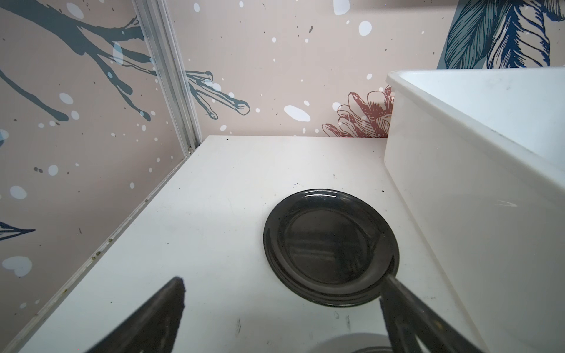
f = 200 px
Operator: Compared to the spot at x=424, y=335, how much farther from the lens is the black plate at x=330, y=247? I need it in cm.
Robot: About 16.6 cm.
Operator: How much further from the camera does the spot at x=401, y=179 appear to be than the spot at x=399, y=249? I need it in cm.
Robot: About 8.0 cm.
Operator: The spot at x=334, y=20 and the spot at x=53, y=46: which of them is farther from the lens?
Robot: The spot at x=334, y=20.
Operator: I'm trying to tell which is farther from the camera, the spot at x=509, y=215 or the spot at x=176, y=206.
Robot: The spot at x=176, y=206.
